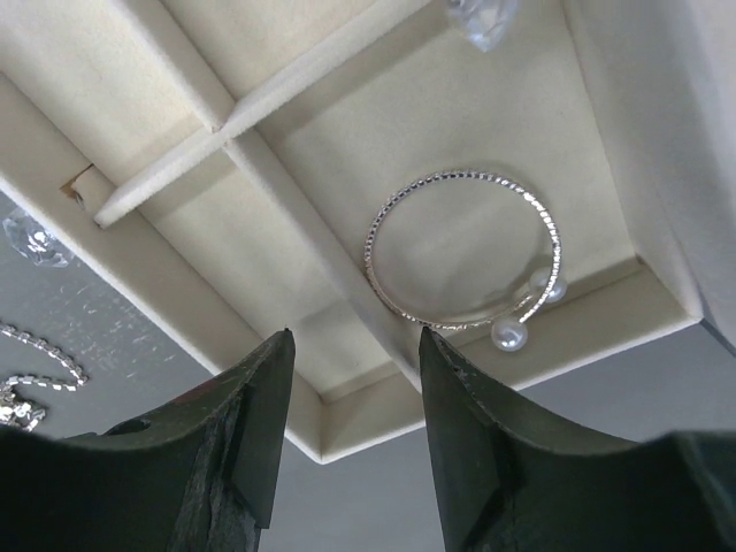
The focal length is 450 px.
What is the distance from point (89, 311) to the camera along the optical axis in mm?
156

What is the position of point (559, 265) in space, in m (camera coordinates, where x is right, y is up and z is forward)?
(0.060, 0.005, 0.142)

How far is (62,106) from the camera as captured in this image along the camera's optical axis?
117 millimetres

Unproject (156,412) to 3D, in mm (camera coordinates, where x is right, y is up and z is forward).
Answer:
(-39, -25, 83)

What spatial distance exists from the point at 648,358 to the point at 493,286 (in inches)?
3.37

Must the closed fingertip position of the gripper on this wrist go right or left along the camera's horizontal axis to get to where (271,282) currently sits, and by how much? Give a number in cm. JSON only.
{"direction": "left", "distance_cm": 2.8}

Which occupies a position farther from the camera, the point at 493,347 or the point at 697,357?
the point at 697,357

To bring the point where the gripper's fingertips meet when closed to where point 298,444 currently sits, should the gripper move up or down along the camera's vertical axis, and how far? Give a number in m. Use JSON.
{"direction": "down", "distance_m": 0.037}

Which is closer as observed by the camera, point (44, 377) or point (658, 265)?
point (658, 265)

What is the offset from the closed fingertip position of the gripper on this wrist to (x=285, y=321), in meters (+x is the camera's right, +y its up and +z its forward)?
(-0.025, 0.006, 0.010)

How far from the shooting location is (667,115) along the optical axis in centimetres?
7.8

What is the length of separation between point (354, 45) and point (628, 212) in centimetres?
9.3

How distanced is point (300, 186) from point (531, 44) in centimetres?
7.0

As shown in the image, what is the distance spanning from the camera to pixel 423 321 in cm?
15.6

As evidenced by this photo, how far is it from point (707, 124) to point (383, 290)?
0.322 feet

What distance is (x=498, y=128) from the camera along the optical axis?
12.1 centimetres

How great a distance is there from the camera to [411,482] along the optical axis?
22.5 cm

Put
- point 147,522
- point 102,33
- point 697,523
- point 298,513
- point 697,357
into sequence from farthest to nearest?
point 298,513
point 697,357
point 102,33
point 147,522
point 697,523

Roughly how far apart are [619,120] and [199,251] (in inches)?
4.87

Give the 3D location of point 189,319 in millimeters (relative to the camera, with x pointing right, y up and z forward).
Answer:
(-52, -11, 131)

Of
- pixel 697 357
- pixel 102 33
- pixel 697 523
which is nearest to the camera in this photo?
pixel 697 523

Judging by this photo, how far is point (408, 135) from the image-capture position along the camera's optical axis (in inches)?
4.81

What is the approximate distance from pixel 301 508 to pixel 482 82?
21.8cm

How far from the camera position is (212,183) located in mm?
129

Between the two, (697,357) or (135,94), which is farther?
(697,357)

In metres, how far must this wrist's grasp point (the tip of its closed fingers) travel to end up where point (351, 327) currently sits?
0.012

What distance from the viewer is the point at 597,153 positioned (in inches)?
4.91
